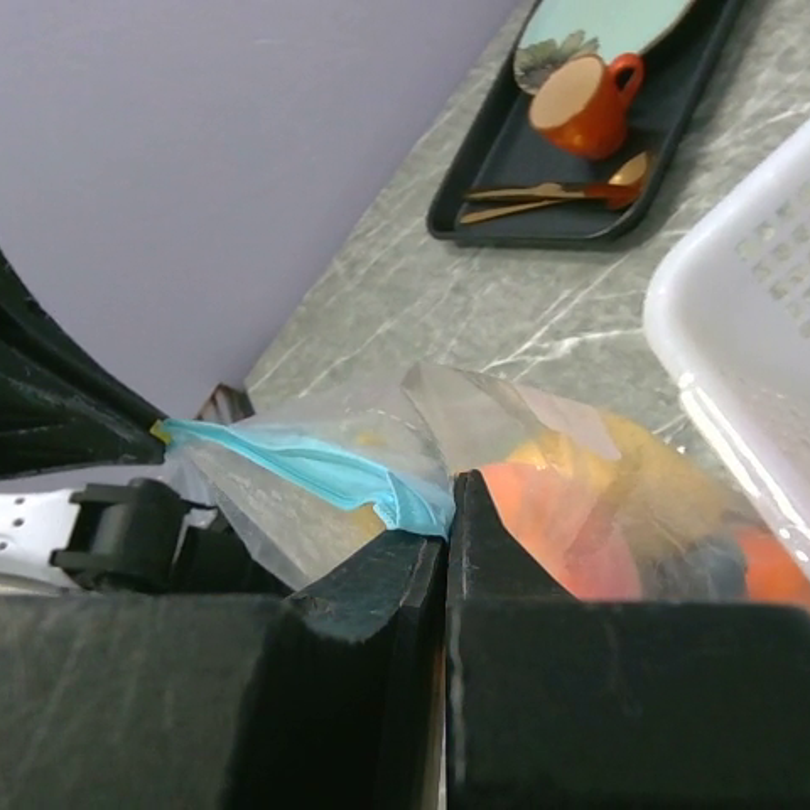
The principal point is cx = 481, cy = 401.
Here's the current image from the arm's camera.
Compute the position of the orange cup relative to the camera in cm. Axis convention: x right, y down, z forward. (6.8, -20.2, 45.8)
